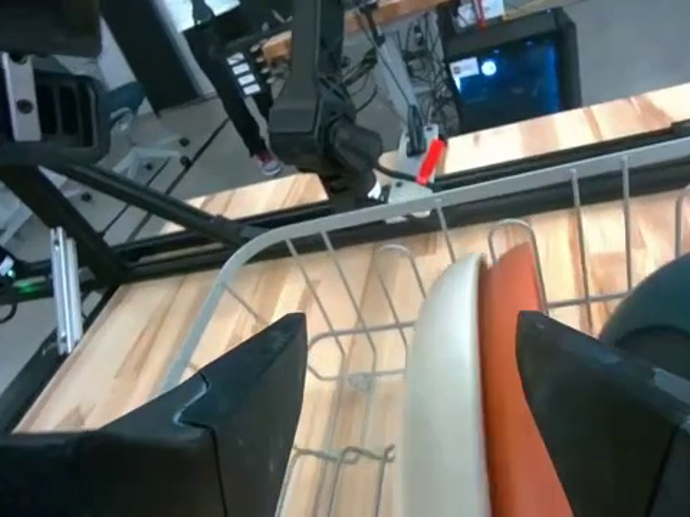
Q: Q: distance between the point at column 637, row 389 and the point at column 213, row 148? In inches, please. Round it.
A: Close to 135 in.
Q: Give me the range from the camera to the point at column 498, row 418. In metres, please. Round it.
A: 0.12 m, roughly.
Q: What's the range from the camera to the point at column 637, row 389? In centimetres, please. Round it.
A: The depth is 7 cm.
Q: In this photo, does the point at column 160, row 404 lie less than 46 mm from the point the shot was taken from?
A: Nope
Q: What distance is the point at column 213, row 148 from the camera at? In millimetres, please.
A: Close to 3277 mm.
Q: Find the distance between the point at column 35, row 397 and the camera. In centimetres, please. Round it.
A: Depth: 54 cm.
